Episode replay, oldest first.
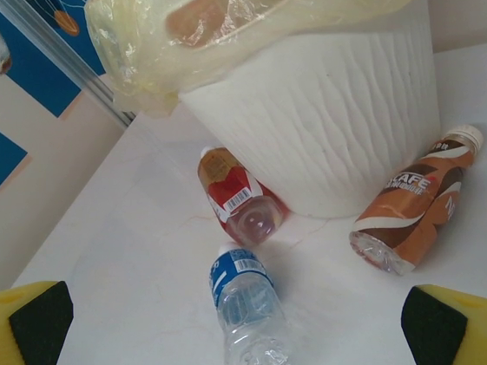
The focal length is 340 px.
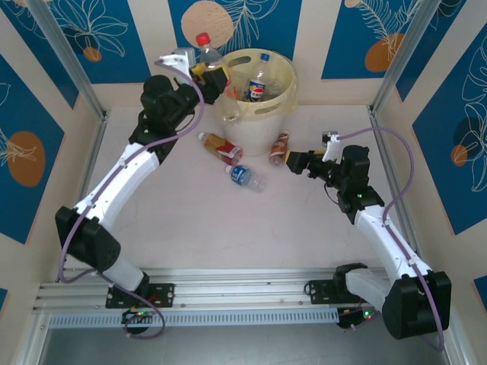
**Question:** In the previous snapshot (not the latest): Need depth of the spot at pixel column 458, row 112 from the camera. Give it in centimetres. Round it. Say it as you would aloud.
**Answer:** Thirty-eight centimetres

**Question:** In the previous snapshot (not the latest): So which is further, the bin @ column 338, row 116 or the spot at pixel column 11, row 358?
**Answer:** The bin @ column 338, row 116

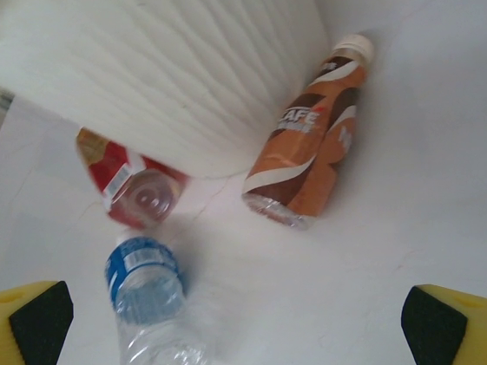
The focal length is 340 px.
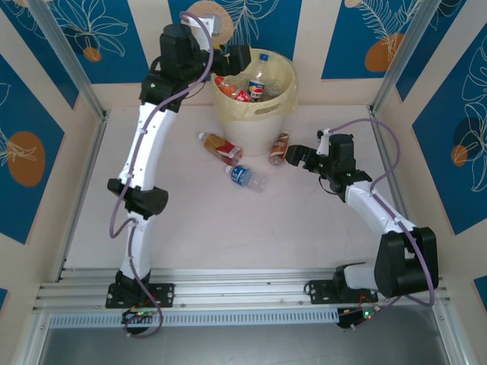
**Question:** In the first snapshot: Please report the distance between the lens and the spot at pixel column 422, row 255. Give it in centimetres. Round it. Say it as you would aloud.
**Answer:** Twenty-nine centimetres

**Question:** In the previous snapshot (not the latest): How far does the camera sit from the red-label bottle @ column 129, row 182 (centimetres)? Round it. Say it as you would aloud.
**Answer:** Thirty-one centimetres

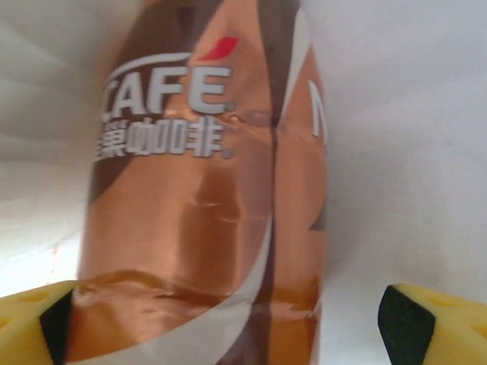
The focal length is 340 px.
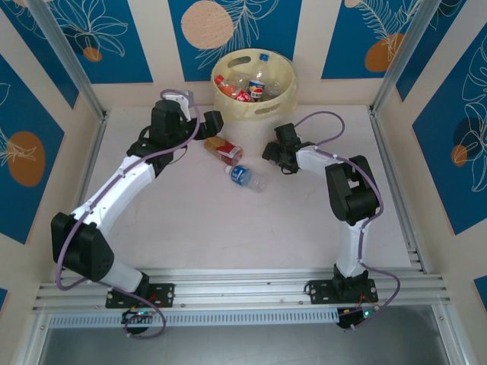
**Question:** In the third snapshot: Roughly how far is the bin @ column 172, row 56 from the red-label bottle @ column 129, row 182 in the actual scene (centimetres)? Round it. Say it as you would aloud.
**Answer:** Fifteen centimetres

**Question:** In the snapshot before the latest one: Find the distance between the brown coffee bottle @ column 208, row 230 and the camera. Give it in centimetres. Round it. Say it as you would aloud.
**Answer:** Six centimetres

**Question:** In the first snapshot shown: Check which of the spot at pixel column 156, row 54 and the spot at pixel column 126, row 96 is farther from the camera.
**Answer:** The spot at pixel column 126, row 96

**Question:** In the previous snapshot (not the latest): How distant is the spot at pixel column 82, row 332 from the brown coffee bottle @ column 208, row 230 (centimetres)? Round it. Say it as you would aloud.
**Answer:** Three centimetres

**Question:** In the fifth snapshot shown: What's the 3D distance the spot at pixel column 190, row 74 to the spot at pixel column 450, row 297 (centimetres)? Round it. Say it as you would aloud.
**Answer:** Eight centimetres

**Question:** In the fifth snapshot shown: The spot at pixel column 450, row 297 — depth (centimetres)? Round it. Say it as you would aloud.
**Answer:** Eight centimetres

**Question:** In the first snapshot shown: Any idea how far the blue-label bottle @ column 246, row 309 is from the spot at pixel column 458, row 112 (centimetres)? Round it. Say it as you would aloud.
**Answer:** Thirty-one centimetres

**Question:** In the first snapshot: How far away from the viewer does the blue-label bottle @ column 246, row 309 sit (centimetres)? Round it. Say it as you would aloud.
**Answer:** Thirty centimetres

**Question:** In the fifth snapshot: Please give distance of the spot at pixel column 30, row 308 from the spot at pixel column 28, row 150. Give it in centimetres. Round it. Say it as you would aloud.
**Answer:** Four centimetres

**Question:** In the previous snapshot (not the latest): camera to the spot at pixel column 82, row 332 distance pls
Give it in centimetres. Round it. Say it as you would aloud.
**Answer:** Six centimetres

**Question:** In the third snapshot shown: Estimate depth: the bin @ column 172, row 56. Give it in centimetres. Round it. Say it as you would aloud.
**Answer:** Nineteen centimetres

